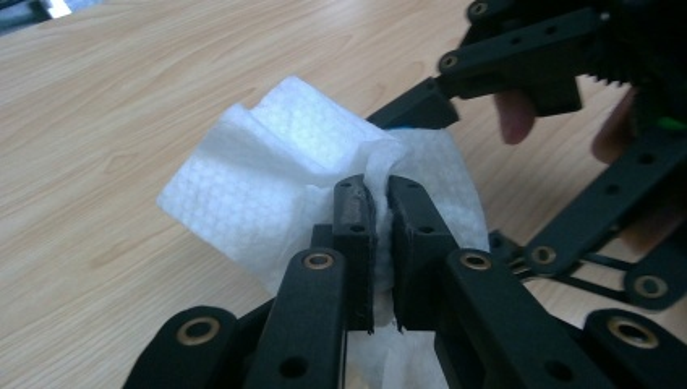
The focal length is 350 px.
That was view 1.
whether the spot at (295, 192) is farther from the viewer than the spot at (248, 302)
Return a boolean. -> False
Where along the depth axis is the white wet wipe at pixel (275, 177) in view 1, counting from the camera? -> 9.5 centimeters.
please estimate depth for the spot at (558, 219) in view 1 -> 9.7 centimeters.
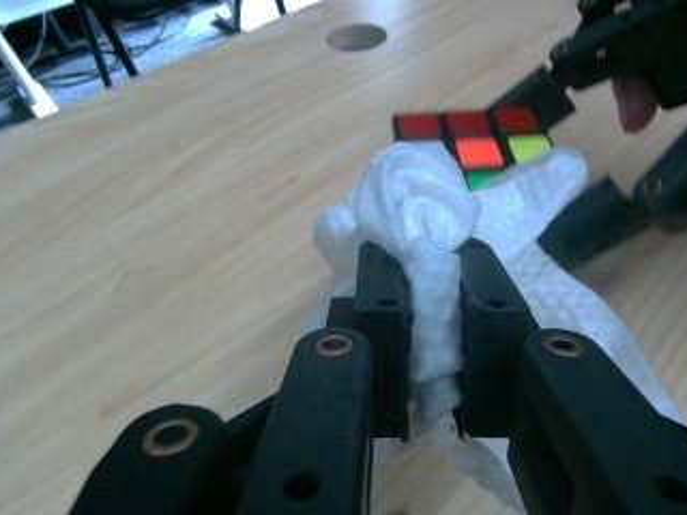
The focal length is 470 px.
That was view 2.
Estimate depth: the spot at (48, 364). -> 21.1 centimeters.
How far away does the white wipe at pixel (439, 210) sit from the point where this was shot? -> 9.8 centimeters.
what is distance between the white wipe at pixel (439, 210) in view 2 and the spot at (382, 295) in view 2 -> 2.7 centimeters.
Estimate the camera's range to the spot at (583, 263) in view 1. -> 9.6 centimeters.
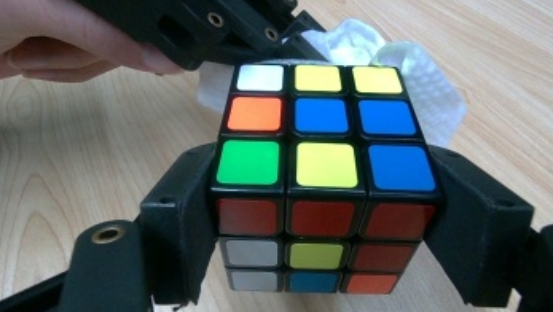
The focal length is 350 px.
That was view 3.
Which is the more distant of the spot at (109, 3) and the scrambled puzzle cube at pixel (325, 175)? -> The spot at (109, 3).
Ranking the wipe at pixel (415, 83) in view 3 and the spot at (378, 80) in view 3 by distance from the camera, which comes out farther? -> The wipe at pixel (415, 83) in view 3.
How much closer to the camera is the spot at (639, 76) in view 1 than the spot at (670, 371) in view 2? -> 6.7 centimeters.
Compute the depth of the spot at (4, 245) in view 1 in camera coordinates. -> 18.9 centimeters.
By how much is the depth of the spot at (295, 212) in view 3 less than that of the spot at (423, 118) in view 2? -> 9.5 centimeters.
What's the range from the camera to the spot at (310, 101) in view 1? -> 9.9 centimeters.
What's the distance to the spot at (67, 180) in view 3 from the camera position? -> 20.2 centimeters.
